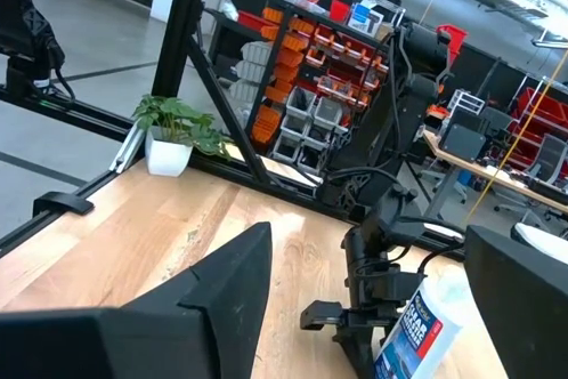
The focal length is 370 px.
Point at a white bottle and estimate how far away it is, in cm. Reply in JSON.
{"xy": [439, 309], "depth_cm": 35.0}
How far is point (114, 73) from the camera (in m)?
3.453
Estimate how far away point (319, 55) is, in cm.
260.3
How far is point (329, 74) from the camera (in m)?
2.587
